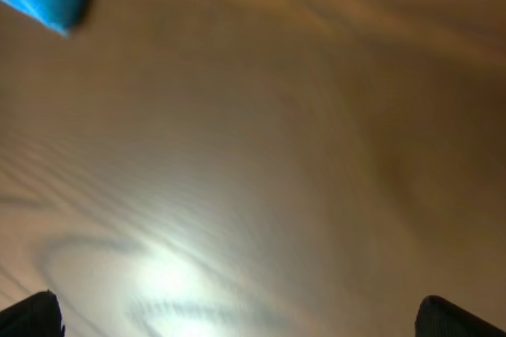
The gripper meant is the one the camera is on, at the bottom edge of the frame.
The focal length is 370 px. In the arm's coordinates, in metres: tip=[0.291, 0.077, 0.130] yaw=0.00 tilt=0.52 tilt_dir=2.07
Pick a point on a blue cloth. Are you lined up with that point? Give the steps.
Blue cloth: at (52, 3)
Going straight down, the gripper lands at: (294, 248)
Error right in the image ≈ -0.171 m
Error up in the image ≈ 0.170 m
Image right, in the arm's axes = (cos(yaw), sin(yaw)) = (cos(0.00), sin(0.00)) = (1.000, 0.000)
Image up, in the arm's axes = (-sin(yaw), cos(yaw)) = (0.000, 1.000)
Move = error right × image right + error up × image up = -0.171 × (1.000, 0.000) + 0.170 × (0.000, 1.000) = (-0.171, 0.170) m
New position = tip + move = (0.291, 0.077) + (-0.171, 0.170) = (0.120, 0.247) m
Distance to move = √((-0.171)² + 0.170²) = 0.241 m
Lined up (within 0.02 m)? 0.241 ≥ 0.02, so no
